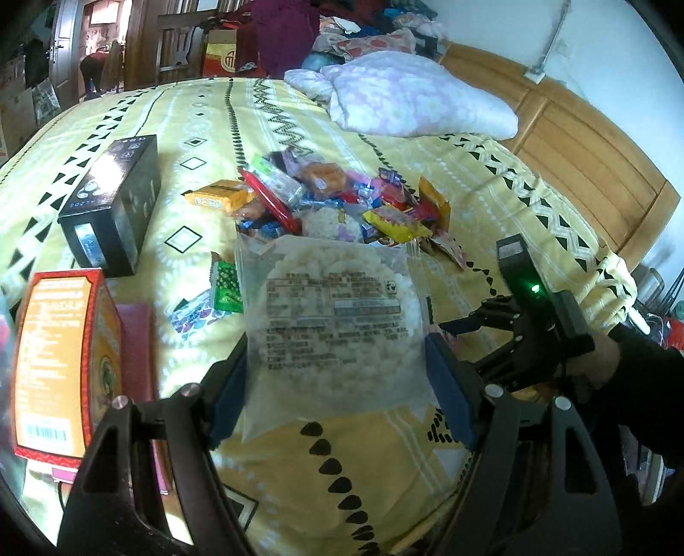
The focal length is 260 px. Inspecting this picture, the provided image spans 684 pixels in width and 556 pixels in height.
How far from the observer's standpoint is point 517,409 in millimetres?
56

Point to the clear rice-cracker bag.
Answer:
(329, 316)

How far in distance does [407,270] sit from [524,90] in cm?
126.7

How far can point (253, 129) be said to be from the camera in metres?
0.528

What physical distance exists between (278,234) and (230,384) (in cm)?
24.9

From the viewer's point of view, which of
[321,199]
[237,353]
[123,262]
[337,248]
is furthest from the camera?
[321,199]

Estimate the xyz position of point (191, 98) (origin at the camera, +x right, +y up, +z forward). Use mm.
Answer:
(-466, 554, 605)

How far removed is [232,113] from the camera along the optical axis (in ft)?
1.876

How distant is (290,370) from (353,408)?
28 millimetres

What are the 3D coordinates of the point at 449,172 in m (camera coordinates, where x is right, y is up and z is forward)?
(0.293, 0.259, 0.603)

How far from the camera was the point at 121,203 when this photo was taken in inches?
7.30

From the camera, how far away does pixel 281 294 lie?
9.6 cm

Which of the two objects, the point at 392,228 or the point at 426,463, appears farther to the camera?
the point at 392,228

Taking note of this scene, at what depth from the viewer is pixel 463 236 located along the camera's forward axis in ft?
1.460

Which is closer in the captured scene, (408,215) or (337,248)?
(337,248)

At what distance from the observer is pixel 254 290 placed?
9.5cm

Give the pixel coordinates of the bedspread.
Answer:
[384,470]

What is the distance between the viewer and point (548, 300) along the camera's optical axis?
0.143 metres

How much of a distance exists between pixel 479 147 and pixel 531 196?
0.819 ft
